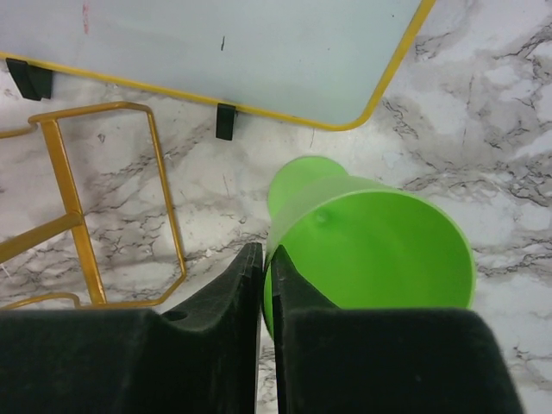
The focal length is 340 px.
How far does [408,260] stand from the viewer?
170 millimetres

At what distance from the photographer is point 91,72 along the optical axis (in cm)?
24.2

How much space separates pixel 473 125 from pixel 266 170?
0.573 feet

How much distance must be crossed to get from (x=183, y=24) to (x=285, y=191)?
0.140 meters

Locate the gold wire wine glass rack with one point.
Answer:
(62, 176)

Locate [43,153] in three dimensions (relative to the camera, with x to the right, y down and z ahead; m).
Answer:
(-0.201, -0.048, 0.286)

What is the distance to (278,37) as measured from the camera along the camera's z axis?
19.1 cm

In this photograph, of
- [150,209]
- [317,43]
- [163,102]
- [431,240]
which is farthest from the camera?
[150,209]

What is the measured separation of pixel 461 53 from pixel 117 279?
353 millimetres

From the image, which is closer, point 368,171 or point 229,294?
point 229,294

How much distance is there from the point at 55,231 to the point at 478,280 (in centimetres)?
34.6

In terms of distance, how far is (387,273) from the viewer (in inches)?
7.01

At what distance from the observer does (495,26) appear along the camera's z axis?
25.7 cm

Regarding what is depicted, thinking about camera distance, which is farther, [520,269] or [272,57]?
[520,269]

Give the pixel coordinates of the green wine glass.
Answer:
(379, 249)

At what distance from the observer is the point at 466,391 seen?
0.029 metres

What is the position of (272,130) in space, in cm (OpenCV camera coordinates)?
(-0.5, -6.5, 27.9)

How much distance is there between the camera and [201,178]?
0.948 feet

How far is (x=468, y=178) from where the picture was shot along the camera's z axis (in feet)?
0.937
